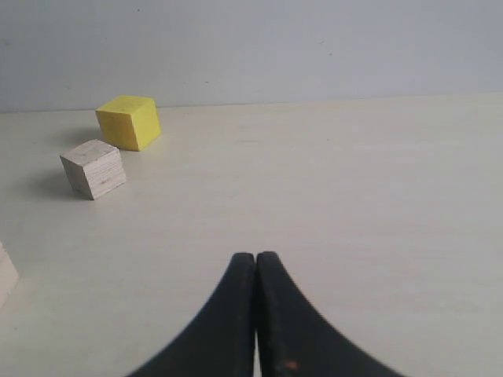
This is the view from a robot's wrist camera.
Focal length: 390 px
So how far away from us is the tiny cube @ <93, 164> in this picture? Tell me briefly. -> The tiny cube @ <93, 164> appears at a camera distance of 18.0 inches.
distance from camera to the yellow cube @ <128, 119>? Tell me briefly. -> Along the camera's viewing axis, the yellow cube @ <128, 119> is 21.4 inches out.
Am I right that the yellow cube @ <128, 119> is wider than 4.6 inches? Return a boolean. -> false
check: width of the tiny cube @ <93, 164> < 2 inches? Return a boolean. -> false
